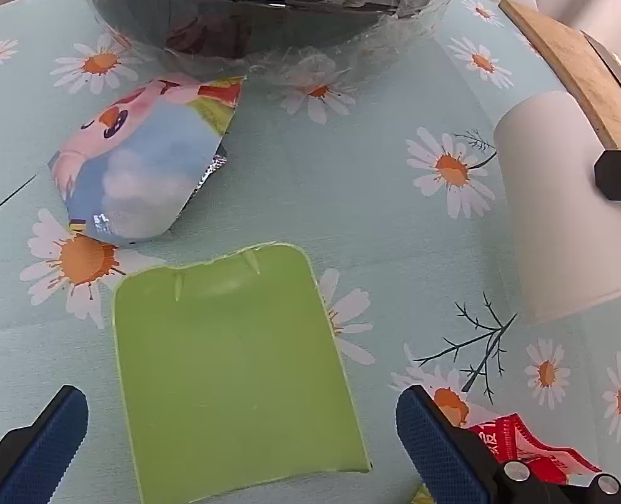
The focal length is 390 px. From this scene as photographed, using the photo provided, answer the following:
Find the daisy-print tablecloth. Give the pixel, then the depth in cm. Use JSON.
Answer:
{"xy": [303, 174], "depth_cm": 19.0}

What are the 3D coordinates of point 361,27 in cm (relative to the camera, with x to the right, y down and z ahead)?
(2.9, -11.0, 16.6)

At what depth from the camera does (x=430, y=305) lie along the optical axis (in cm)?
17.8

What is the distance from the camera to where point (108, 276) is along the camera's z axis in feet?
0.482

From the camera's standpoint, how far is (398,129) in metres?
0.221

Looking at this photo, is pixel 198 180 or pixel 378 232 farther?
pixel 378 232

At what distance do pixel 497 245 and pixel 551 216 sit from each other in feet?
0.244

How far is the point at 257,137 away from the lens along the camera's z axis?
0.633 ft

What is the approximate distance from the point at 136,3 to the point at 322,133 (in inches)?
4.71

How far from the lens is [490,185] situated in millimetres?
223

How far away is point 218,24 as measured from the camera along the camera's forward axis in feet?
0.511

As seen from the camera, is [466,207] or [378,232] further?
[466,207]

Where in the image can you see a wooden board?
(579, 62)

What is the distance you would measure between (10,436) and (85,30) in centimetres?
26.5

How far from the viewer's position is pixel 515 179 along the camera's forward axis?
153 millimetres

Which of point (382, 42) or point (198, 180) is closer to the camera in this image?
point (198, 180)

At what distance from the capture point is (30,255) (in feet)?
0.462

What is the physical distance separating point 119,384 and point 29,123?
0.515ft

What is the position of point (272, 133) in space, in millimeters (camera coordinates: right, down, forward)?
(-18, -63, 197)
